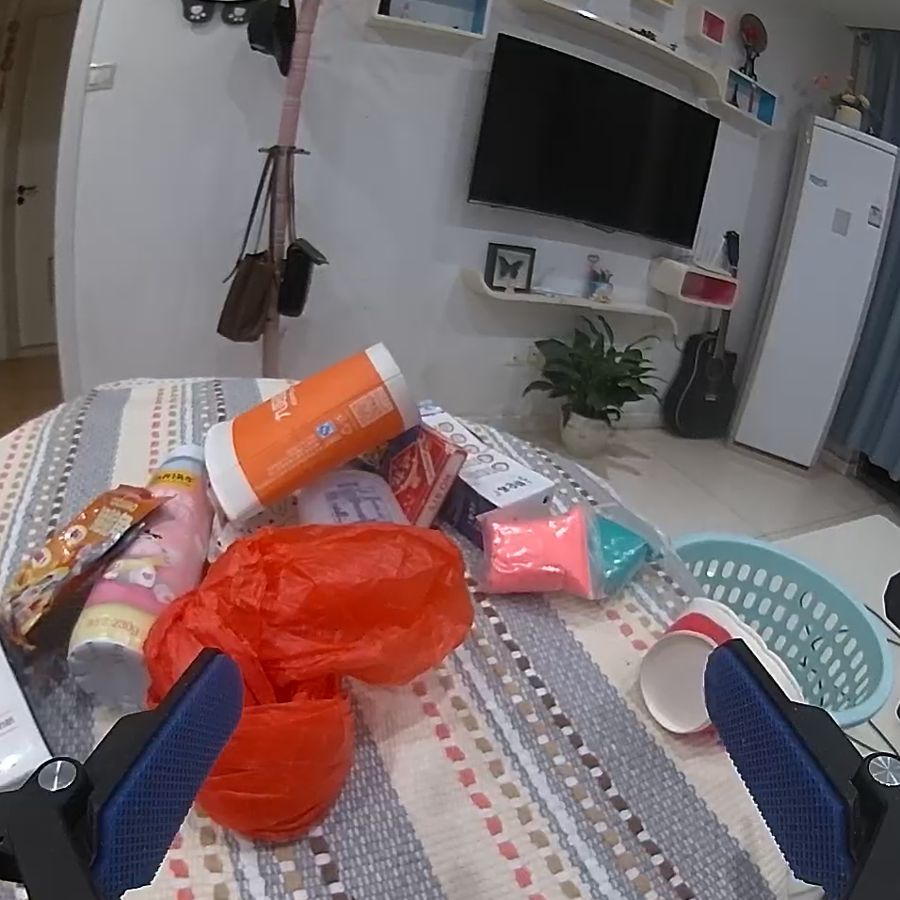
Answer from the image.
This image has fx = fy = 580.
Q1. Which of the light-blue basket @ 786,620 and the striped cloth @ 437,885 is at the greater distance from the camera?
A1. the light-blue basket

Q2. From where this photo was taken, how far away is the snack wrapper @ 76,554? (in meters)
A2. 0.220 m

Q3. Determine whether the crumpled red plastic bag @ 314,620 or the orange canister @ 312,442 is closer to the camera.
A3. the crumpled red plastic bag

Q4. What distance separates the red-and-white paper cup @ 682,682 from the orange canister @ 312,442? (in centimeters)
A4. 22.1 cm

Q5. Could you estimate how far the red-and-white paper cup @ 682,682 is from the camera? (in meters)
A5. 0.260 m

